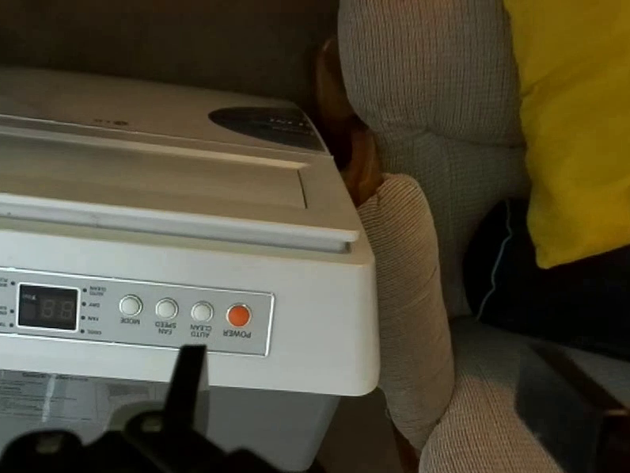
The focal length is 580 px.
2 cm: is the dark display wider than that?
Yes

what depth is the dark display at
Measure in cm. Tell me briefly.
Looks like 41.0 cm.

